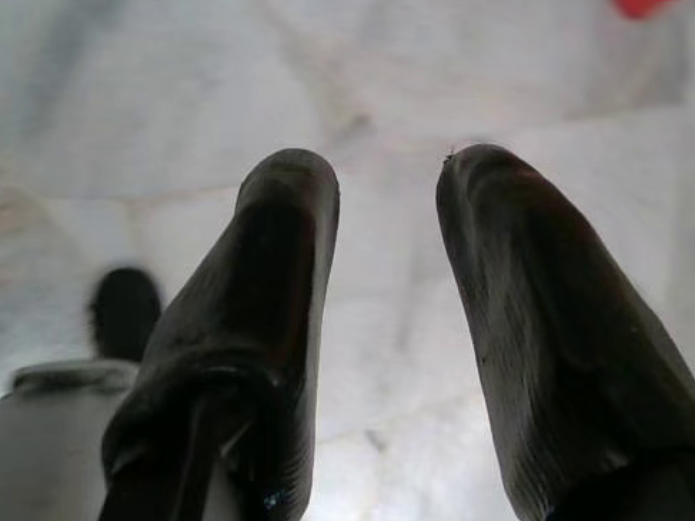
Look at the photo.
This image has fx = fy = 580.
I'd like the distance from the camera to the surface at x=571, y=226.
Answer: 67 millimeters.
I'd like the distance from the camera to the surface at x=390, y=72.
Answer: 665 millimeters.
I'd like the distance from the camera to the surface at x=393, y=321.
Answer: 656 millimeters.
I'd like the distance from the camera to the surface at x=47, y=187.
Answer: 573 millimeters.
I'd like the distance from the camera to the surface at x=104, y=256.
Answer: 588 millimeters.
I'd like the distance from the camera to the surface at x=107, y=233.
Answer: 586 millimeters.
